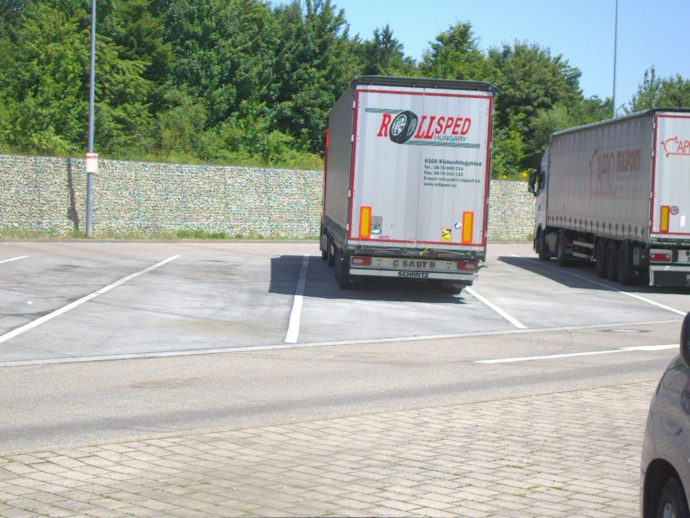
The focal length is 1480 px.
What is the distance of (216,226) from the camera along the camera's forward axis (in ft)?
171

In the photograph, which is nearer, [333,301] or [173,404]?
[173,404]

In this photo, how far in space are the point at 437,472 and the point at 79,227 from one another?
40.7 m

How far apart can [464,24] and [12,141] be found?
1097 inches

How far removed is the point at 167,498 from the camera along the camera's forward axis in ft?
24.5

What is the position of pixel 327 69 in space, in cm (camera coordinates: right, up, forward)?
(-70, 762, 5974)

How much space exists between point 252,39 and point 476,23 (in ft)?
50.6

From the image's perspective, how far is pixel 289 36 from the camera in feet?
196

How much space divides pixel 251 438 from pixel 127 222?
40561mm

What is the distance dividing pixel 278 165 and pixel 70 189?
11.1 meters

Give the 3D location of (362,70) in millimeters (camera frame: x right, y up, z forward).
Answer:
(730, 7798, 61424)

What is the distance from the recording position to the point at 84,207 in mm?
48245

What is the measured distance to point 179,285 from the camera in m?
28.1

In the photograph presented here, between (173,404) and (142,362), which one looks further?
(142,362)

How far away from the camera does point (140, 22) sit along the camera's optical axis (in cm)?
5599

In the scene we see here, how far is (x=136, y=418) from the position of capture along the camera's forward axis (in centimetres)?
1119

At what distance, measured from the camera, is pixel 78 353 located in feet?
55.8

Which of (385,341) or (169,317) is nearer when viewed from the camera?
(385,341)

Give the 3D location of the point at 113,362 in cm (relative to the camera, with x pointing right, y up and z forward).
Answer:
(-253, -112, 1614)

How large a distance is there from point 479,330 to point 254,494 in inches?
575

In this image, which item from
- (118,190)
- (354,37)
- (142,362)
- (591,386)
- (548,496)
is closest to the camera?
(548,496)

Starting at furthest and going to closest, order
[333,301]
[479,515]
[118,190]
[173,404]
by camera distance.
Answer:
[118,190]
[333,301]
[173,404]
[479,515]

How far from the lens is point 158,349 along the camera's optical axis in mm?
17811
